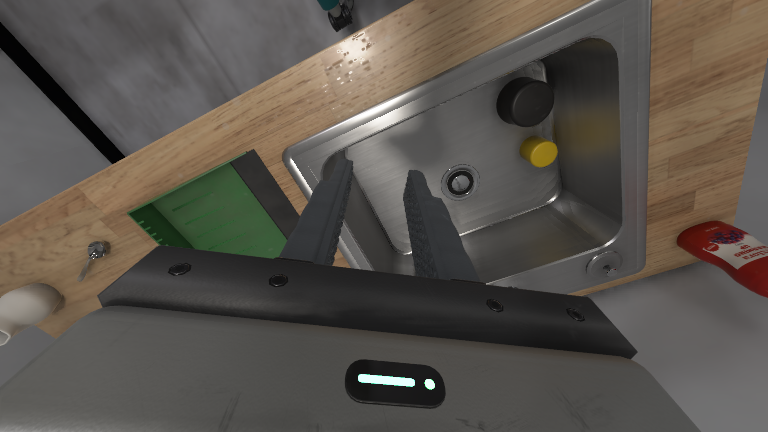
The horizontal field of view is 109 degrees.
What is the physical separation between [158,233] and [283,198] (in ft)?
0.70

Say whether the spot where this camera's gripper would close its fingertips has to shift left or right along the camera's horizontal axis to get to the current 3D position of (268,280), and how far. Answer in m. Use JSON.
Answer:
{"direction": "left", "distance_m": 0.026}

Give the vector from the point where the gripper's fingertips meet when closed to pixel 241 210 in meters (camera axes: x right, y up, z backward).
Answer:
(-0.243, -0.017, -0.270)

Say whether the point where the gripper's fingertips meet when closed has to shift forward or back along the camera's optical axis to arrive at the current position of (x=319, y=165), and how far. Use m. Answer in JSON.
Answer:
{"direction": "forward", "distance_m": 0.235}

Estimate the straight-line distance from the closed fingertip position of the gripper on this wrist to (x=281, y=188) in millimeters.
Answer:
307

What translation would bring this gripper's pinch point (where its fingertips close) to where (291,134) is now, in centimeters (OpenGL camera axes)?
(-13.7, 9.7, -21.3)

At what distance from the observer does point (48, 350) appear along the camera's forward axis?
48 mm

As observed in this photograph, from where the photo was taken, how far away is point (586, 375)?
0.199ft

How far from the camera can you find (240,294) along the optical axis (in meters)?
0.07

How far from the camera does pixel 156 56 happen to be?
114.8 cm

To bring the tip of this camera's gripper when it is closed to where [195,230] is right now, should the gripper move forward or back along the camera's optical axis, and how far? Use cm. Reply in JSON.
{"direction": "forward", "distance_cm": 28.9}

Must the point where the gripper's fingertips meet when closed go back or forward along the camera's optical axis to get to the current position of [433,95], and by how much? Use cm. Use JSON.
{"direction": "forward", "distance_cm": 18.7}

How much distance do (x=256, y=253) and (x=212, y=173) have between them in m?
0.16

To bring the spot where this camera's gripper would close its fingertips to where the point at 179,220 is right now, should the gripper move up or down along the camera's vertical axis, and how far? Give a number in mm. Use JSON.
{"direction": "down", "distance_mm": 35}

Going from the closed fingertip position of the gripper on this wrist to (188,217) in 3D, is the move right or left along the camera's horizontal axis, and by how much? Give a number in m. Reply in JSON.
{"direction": "left", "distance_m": 0.339}

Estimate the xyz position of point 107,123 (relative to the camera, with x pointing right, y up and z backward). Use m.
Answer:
(-1.277, 0.427, -1.273)

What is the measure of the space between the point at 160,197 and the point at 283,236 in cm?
18.9

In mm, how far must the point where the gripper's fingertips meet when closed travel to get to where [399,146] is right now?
416

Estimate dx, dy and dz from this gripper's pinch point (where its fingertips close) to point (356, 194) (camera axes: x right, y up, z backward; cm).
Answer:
(-5.7, 2.0, -39.8)

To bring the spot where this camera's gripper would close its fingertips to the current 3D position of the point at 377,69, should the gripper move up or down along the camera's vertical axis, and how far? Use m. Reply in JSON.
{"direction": "up", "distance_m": 0.174}
